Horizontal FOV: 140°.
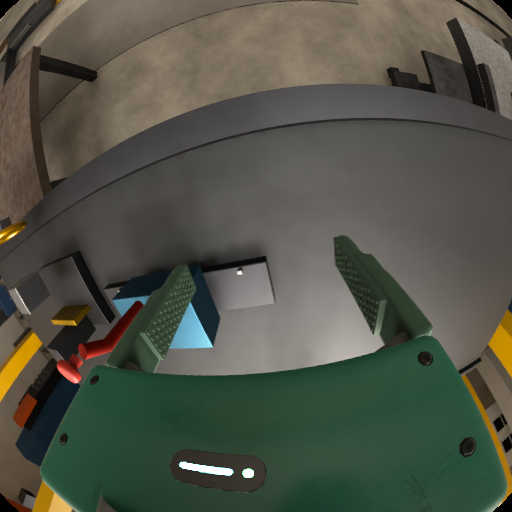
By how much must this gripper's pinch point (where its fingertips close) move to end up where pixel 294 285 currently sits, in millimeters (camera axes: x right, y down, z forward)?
(62, 43, 202)

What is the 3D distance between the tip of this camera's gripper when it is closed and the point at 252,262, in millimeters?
168

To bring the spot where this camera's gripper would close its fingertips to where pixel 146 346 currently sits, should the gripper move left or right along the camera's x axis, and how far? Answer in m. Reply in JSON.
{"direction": "left", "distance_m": 0.058}

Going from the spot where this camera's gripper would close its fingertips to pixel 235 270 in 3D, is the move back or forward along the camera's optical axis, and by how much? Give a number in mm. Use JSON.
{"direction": "forward", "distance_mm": 169}

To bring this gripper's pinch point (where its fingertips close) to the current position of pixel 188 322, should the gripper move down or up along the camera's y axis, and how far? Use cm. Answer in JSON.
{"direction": "down", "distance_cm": 8.7}

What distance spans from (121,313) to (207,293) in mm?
148

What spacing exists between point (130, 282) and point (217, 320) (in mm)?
163

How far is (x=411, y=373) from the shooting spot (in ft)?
0.10

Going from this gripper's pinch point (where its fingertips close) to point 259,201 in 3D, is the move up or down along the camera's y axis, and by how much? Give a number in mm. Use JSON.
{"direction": "up", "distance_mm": 83}

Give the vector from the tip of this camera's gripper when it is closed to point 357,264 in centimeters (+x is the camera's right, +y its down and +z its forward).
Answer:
(4.9, -0.2, -4.8)

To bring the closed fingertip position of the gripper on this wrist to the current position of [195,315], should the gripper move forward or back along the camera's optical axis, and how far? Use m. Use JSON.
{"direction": "forward", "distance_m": 0.121}

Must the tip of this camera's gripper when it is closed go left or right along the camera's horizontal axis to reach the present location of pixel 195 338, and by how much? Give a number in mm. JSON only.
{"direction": "left", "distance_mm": 93}

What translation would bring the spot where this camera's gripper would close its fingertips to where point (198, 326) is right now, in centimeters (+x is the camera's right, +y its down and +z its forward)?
(-8.4, 9.3, 13.0)

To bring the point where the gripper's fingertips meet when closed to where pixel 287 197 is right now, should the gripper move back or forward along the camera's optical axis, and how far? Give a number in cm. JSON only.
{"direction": "forward", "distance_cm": 14.0}

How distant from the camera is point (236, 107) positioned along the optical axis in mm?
213

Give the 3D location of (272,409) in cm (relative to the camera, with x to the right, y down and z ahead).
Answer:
(0.3, 3.2, 3.5)

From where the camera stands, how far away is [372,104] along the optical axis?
0.646ft

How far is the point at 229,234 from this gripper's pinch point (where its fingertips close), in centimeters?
17.7

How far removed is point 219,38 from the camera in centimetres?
68.7

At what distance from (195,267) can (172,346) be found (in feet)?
0.45
